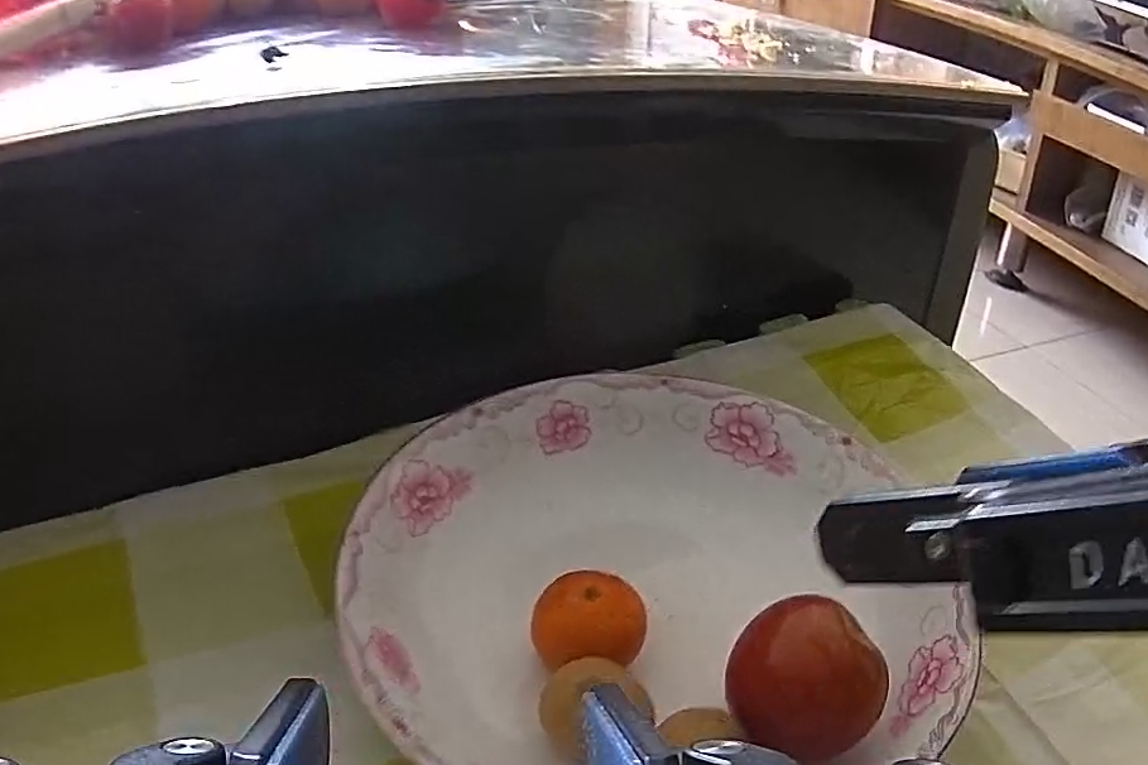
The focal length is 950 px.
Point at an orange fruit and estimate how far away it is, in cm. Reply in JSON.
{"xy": [585, 616], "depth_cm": 24.5}
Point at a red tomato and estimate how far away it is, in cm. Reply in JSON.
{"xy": [810, 679], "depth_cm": 21.3}
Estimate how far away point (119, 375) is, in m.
0.291
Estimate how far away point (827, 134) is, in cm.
34.3
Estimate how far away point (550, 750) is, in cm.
23.6
